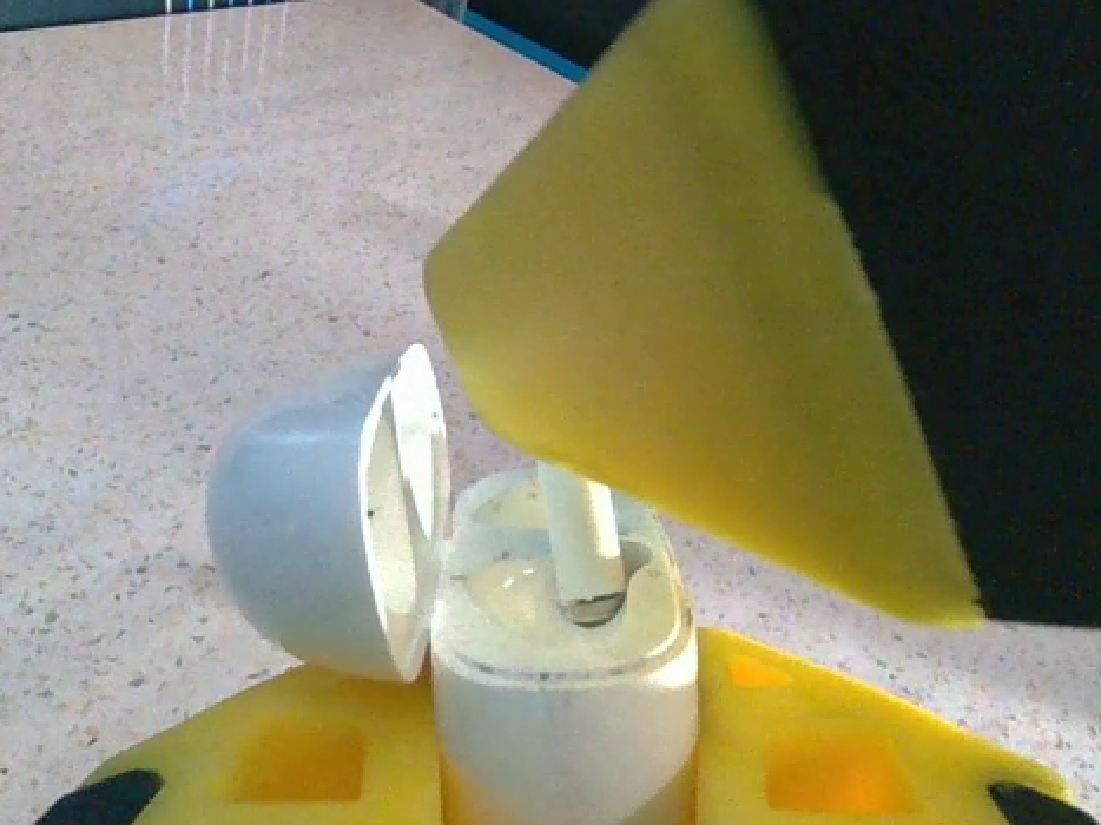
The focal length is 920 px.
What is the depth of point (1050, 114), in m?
0.035
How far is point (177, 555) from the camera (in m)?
0.305
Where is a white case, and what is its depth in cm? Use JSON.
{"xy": [559, 722], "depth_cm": 6.0}
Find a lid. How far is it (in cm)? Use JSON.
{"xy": [335, 510], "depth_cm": 6.3}
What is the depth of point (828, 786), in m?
0.068
